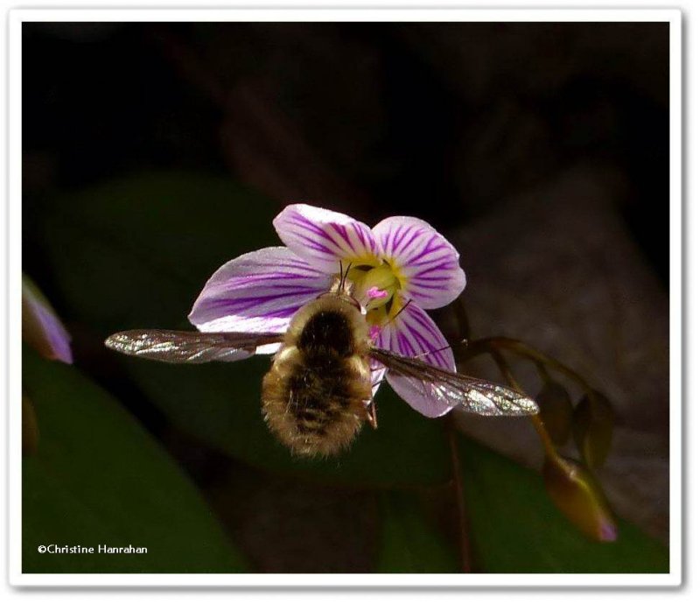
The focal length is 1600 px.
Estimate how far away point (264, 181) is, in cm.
9.9
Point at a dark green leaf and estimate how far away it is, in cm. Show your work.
Pixel: (163, 284)
Endpoints: (65, 196), (422, 483)
Size in pixels = √((422 − 65)² + (483 − 196)²) = 458 px
Real size ≈ 2.8 cm
Distance from the camera = focal length × real size / size in pixels = 1600 × 2.8 / 458 = 9.8 cm
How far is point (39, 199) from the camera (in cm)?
9.7
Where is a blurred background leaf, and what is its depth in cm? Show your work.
Pixel: (108, 487)
Endpoints: (24, 354), (188, 571)
Size in pixels = √((188 − 24)² + (571 − 354)²) = 272 px
Real size ≈ 1.7 cm
Distance from the camera = focal length × real size / size in pixels = 1600 × 1.7 / 272 = 10.0 cm
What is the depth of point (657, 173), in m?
0.10
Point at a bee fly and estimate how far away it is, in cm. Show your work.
Pixel: (322, 374)
Endpoints: (105, 342), (535, 405)
Size in pixels = √((535 − 105)² + (405 − 342)²) = 435 px
Real size ≈ 2.2 cm
Distance from the camera = focal length × real size / size in pixels = 1600 × 2.2 / 435 = 8.1 cm
